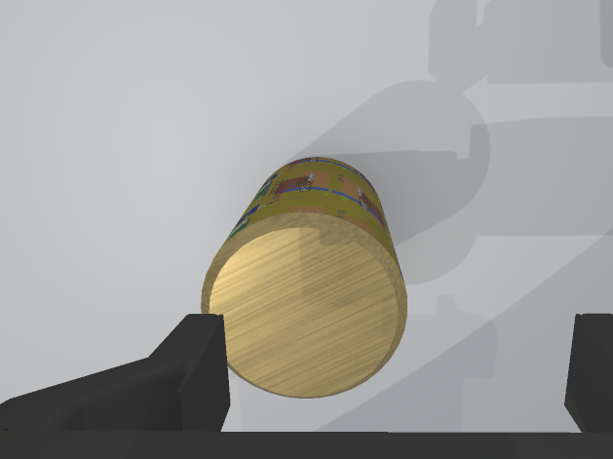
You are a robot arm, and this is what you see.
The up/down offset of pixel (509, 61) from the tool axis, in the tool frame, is 7.0 cm up.
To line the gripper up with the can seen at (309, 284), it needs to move 2.5 cm left.
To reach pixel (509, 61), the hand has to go right.
